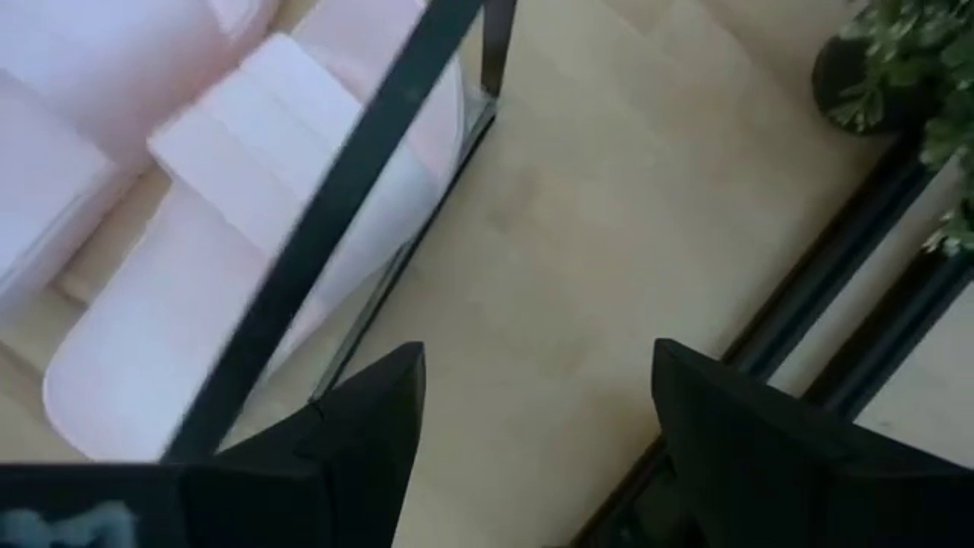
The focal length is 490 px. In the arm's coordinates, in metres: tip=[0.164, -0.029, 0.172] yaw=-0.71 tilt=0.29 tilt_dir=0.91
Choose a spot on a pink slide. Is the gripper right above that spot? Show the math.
Pink slide: at (245, 149)
Where the gripper would land: (511, 288)
Gap right in the picture ≈ -0.105 m
Gap up in the picture ≈ 0.061 m
Picture right, in the arm's axes = (cos(yaw), sin(yaw)) = (cos(-0.71), sin(-0.71)) = (0.758, -0.652)
Picture up, in the arm's axes = (-sin(yaw), cos(yaw)) = (0.652, 0.758)
Move = gap right × picture right + gap up × picture up = -0.105 × (0.758, -0.652) + 0.061 × (0.652, 0.758) = (-0.040, 0.115) m
New position = tip + move = (0.164, -0.029) + (-0.040, 0.115) = (0.124, 0.086) m
Distance to move = √((-0.040)² + 0.115²) = 0.122 m
Lined up (within 0.02 m)? 0.122 ≥ 0.02, so no
